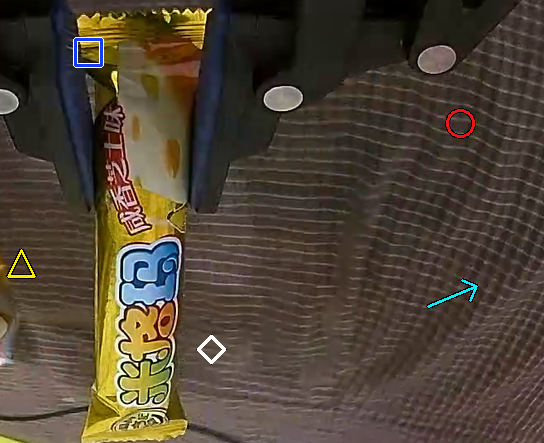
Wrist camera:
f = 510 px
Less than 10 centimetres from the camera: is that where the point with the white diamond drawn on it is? No
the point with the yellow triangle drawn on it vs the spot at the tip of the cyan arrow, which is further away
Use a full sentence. Of the point with the yellow triangle drawn on it and the spot at the tip of the cyan arrow, the one with the larger depth is the point with the yellow triangle drawn on it.
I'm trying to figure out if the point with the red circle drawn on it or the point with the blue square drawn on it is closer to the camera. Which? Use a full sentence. Between the point with the red circle drawn on it and the point with the blue square drawn on it, the one closer to the camera is the point with the blue square drawn on it.
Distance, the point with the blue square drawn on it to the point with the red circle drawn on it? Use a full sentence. A string stretched from the point with the blue square drawn on it to the point with the red circle drawn on it would measure 15.0 centimetres.
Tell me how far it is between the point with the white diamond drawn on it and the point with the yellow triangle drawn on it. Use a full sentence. The point with the white diamond drawn on it and the point with the yellow triangle drawn on it are 12.6 centimetres apart.
